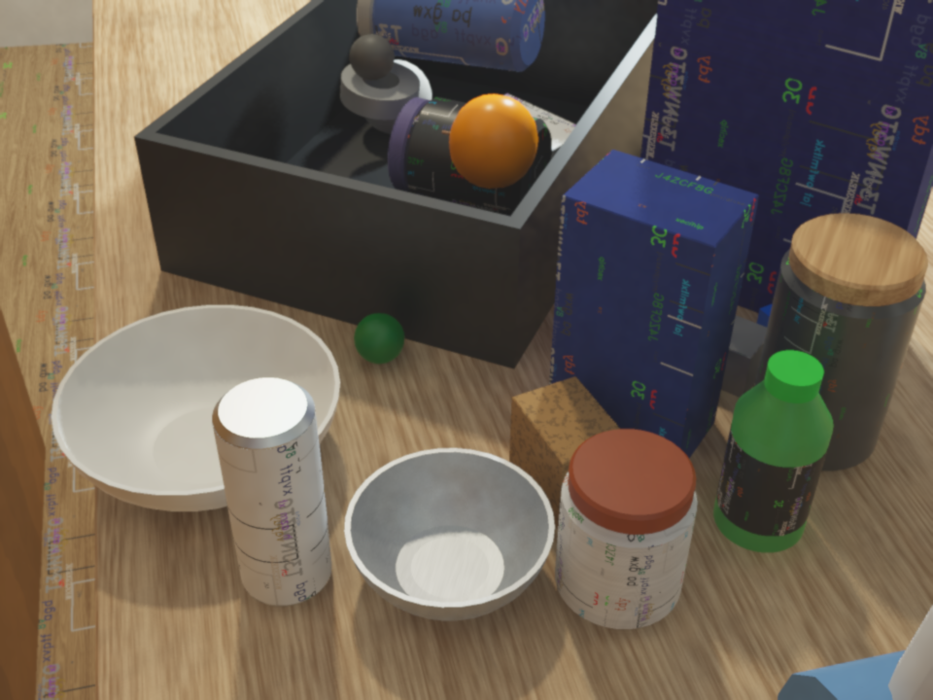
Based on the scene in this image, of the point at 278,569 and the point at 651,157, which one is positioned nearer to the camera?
the point at 278,569

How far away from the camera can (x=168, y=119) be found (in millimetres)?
857

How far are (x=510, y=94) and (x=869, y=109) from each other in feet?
1.520

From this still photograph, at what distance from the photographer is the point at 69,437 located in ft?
2.355

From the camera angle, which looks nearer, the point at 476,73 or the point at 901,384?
the point at 901,384

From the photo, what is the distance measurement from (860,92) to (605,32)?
0.376 meters

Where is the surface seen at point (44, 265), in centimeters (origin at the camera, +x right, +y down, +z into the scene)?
(-87.4, -17.4, 239.2)

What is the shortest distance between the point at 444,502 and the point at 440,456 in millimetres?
29

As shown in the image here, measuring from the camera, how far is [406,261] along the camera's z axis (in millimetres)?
804

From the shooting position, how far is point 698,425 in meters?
0.743

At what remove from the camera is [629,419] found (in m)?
0.734

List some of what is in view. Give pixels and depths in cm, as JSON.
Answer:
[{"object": "ball", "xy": [379, 338], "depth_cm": 80.4}]

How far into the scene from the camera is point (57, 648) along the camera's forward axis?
1.668 meters

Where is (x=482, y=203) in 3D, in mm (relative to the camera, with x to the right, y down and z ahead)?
(13, -118, 930)

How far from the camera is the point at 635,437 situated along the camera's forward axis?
2.086ft

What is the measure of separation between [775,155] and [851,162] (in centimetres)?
5.3

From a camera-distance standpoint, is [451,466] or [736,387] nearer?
[451,466]

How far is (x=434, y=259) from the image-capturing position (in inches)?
31.19
